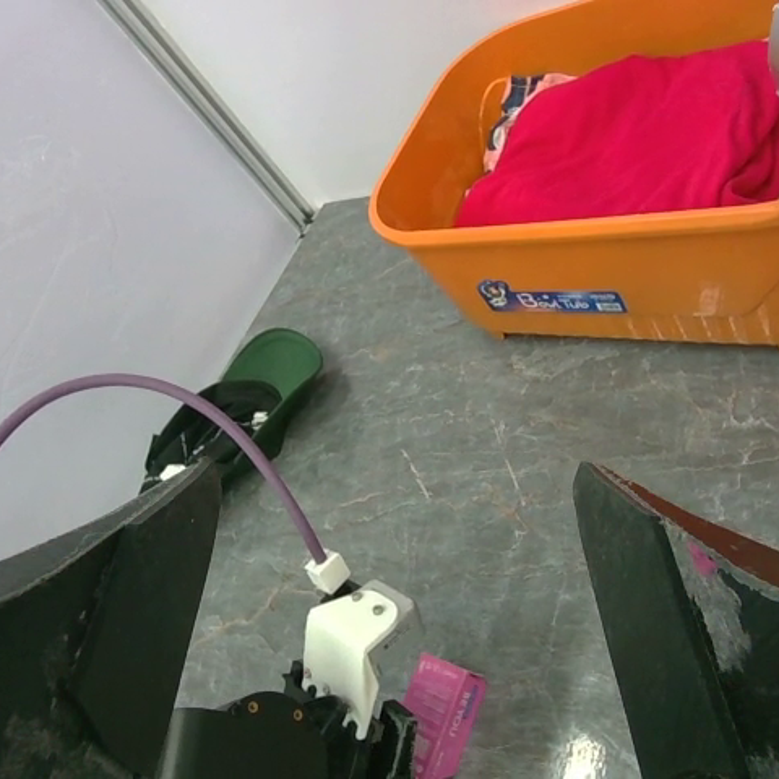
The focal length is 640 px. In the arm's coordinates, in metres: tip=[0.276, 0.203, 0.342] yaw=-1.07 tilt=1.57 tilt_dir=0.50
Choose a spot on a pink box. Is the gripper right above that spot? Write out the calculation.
Pink box: at (445, 693)
Spot straight below the gripper: (685, 742)
Gap right in the picture ≈ -0.136 m
Gap up in the picture ≈ 0.038 m
Picture right, in the arm's axes = (cos(yaw), sin(yaw)) = (cos(-1.07), sin(-1.07)) = (0.480, -0.877)
Picture up, in the arm's axes = (-sin(yaw), cos(yaw)) = (0.877, 0.480)
Move = gap right · picture right + gap up · picture up = -0.136 · (0.480, -0.877) + 0.038 · (0.877, 0.480) = (-0.032, 0.138) m
Target = tip + move = (0.276, 0.203) + (-0.032, 0.138) = (0.244, 0.341) m
Distance to move = √((-0.032)² + 0.138²) = 0.142 m
Lined up (within 0.02 m)? 0.142 ≥ 0.02, so no
